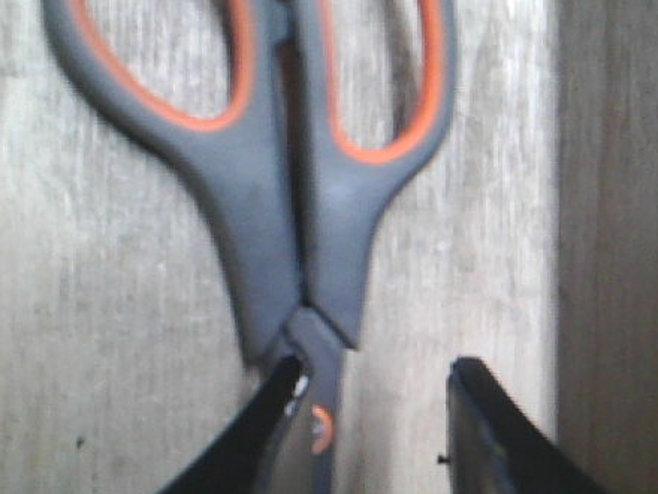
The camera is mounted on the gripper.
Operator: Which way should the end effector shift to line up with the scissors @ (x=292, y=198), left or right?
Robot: Easy: left.
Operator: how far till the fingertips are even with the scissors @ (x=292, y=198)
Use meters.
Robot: 0.048 meters more.
